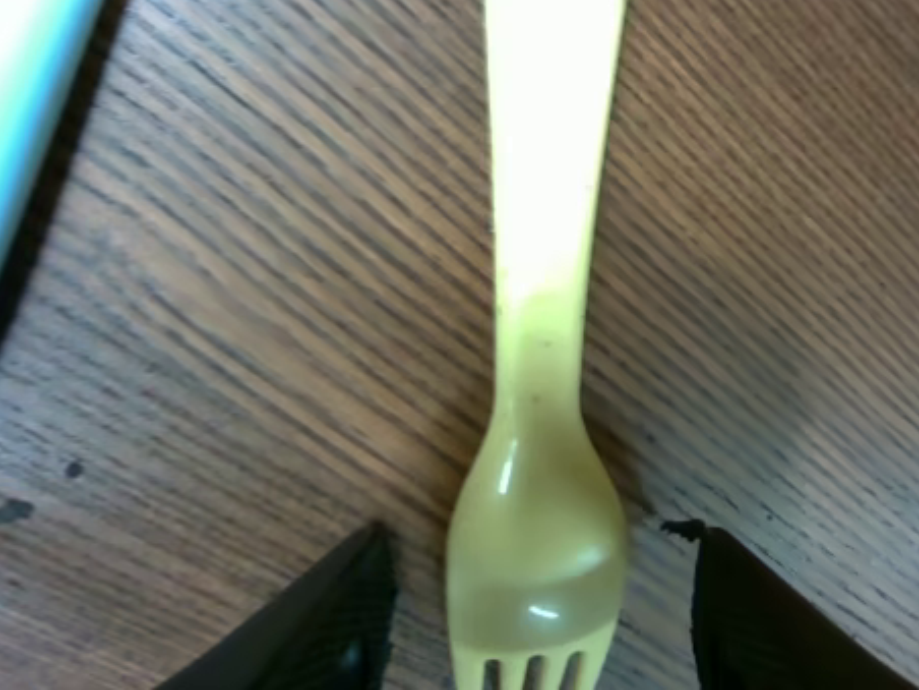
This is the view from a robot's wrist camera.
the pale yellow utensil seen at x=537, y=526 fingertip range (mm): 5
